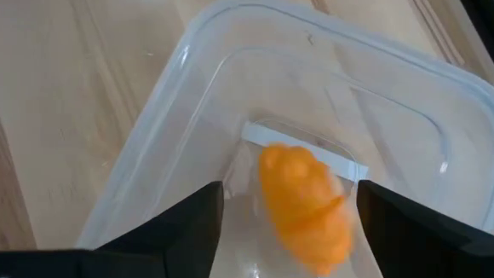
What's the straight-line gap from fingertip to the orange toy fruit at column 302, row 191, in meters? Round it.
0.03
